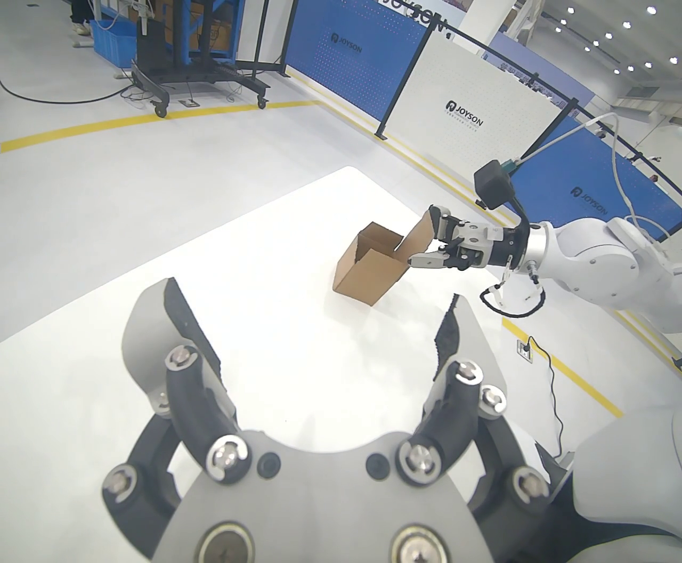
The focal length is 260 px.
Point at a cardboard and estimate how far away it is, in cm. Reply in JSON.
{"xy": [375, 260], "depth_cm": 40.4}
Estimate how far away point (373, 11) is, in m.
2.38
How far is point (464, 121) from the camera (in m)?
2.52
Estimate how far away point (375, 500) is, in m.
0.06
